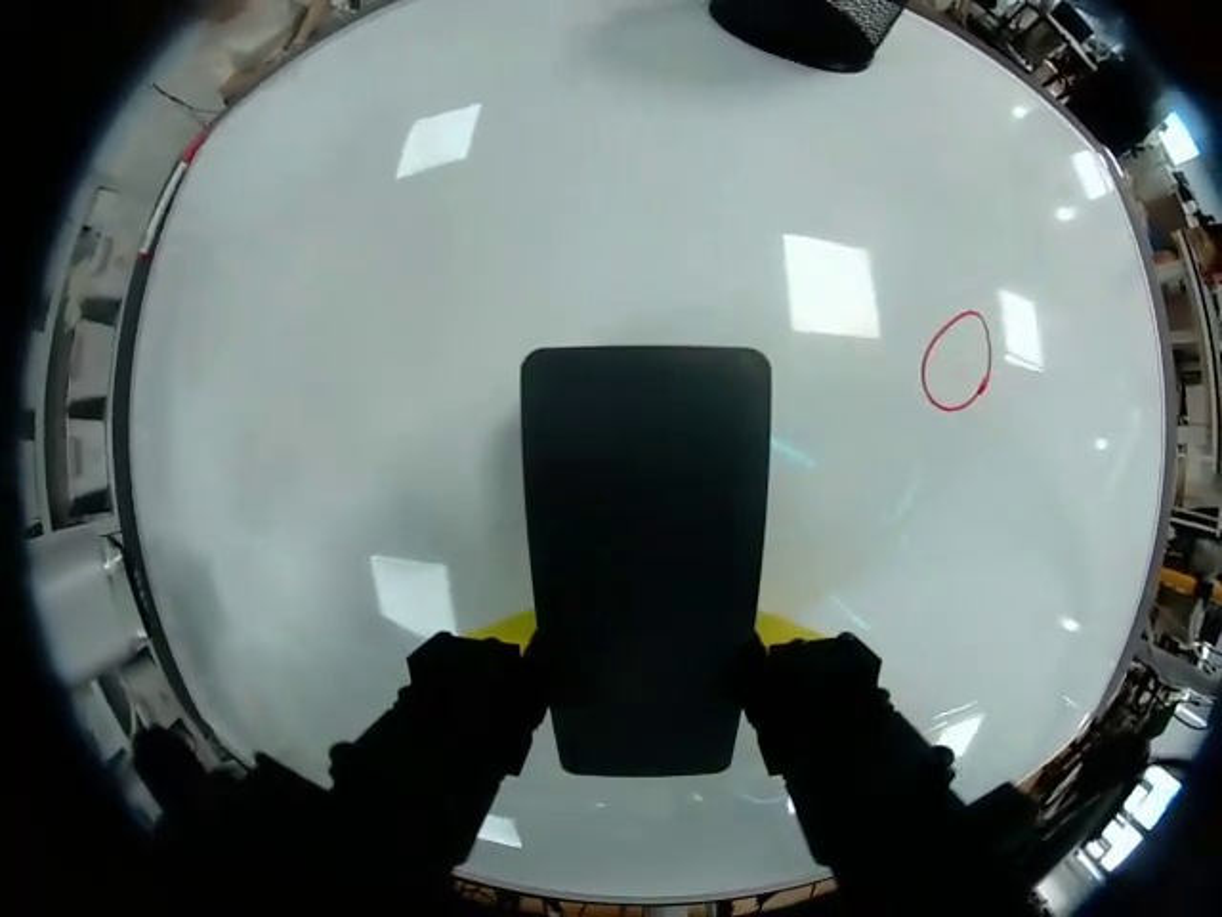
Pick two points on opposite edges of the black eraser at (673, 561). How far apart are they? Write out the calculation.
Real size ≈ 4.9 cm
Endpoints: (531, 561), (760, 561)
Size in pixels = 760 - 531 = 229 px
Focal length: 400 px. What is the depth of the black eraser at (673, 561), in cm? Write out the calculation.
Distance from the camera = focal length · real size / size in pixels = 400 · 4.9 / 229 = 8.6 cm
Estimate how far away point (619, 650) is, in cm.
8.4
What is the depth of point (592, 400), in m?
0.08
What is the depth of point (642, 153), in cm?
10.1
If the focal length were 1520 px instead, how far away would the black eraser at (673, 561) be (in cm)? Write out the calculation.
Distance from the camera = focal length · real size / size in pixels = 1520 · 4.9 / 229 = 32.5 cm
